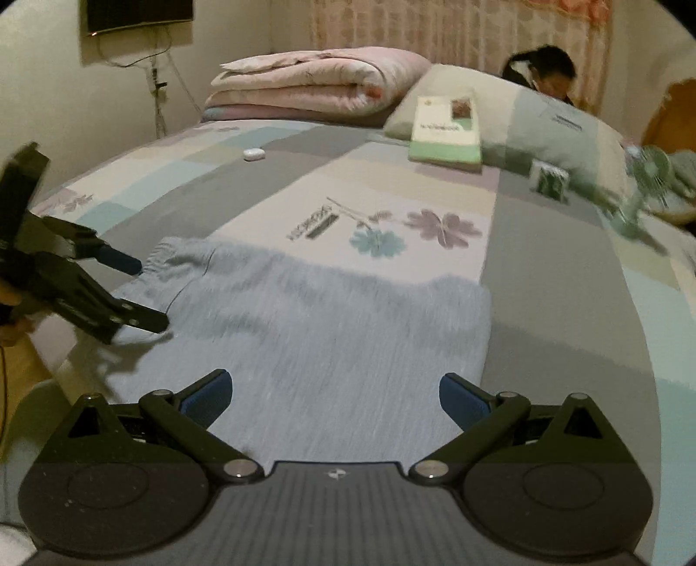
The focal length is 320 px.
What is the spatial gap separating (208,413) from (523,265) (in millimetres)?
400

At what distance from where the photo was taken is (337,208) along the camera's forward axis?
18.91 inches

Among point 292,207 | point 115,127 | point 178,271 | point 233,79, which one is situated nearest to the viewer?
point 178,271

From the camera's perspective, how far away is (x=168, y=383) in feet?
0.72

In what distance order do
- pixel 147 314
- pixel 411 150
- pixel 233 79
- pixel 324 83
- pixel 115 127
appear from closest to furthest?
pixel 147 314, pixel 411 150, pixel 324 83, pixel 233 79, pixel 115 127

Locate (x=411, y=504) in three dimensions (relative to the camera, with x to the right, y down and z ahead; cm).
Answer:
(1.2, 3.4, 4.5)

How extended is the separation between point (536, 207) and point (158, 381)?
2.072ft

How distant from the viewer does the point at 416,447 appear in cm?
20.0

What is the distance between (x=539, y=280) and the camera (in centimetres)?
34.6

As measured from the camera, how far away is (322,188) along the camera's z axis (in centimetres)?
53.6

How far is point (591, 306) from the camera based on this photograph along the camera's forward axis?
0.31m

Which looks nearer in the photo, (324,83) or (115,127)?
(324,83)

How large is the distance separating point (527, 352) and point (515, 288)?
99mm

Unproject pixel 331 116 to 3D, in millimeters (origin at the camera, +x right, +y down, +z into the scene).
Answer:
(-26, -613, 955)

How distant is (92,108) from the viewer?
1063mm

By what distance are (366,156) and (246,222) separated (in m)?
0.37

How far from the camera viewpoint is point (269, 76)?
3.143 feet

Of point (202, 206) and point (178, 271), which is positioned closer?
point (178, 271)

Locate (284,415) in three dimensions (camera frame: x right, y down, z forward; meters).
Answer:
(-0.037, 0.078, 0.207)

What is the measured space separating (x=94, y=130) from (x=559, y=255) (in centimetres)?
192.4

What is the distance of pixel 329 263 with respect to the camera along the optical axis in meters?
0.38

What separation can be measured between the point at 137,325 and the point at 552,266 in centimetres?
47.4

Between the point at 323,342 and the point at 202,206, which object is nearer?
the point at 323,342
